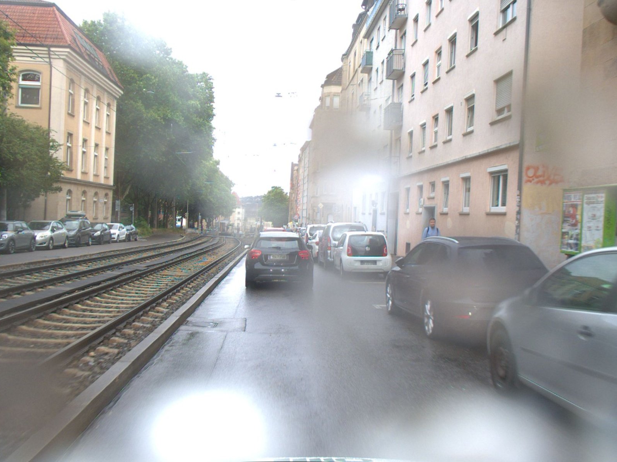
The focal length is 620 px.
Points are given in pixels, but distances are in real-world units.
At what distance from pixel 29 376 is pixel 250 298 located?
25.3 feet

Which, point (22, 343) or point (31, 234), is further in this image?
point (31, 234)

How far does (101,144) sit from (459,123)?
42729 millimetres

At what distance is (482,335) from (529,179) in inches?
398

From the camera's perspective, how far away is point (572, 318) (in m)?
4.85

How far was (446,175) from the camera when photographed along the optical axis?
25.1 meters

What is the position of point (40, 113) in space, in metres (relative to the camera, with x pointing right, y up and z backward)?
(-20.25, 8.48, -46.49)

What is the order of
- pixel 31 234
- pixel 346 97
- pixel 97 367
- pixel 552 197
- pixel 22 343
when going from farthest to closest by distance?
pixel 346 97 → pixel 31 234 → pixel 552 197 → pixel 22 343 → pixel 97 367

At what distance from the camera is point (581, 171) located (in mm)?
14071

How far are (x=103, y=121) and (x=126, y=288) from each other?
46.6 m

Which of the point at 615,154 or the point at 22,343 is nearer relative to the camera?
the point at 22,343

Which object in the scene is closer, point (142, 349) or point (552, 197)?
point (142, 349)

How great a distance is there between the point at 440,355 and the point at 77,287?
29.8 feet

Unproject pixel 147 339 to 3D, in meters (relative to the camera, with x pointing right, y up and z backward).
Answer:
(-2.07, -1.34, -7.99)

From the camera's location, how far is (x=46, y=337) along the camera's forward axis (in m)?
8.54

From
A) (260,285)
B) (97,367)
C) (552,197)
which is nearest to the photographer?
(97,367)

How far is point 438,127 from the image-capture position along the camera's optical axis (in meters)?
26.5

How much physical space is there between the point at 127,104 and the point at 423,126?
4322cm

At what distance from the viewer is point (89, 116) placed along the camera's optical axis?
177 ft

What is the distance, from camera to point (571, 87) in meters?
17.3

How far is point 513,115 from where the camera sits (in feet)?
60.2

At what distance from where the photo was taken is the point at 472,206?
71.2 ft

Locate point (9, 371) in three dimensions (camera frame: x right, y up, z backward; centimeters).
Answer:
(-316, -142, -651)
